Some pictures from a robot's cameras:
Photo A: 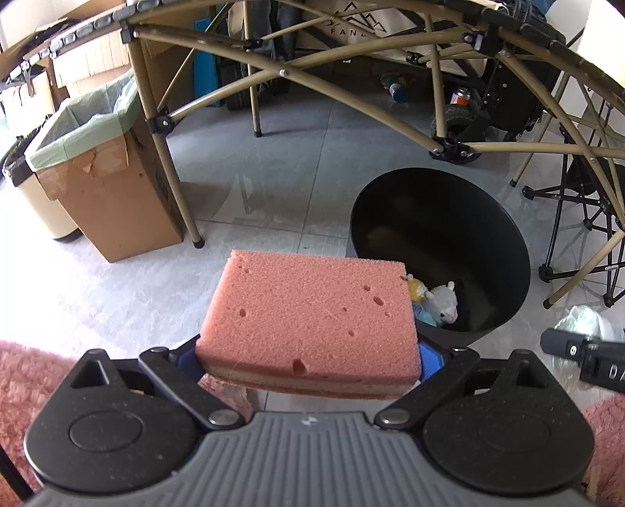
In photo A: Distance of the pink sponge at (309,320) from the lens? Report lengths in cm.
12.4

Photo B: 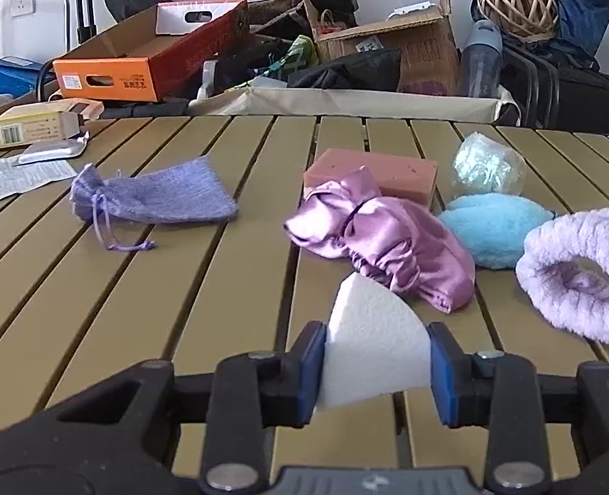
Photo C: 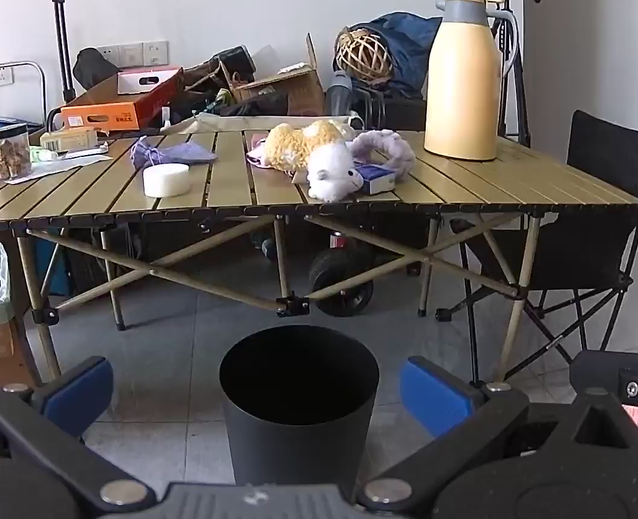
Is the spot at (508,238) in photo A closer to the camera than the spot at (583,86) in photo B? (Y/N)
Y

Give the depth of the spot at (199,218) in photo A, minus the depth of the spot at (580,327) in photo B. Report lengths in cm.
40.0

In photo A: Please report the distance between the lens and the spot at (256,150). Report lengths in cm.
78.3

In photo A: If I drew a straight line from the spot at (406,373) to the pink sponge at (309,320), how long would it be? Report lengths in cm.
4.7

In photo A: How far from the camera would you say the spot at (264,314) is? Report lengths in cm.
12.5

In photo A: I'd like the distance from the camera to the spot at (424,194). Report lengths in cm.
36.6

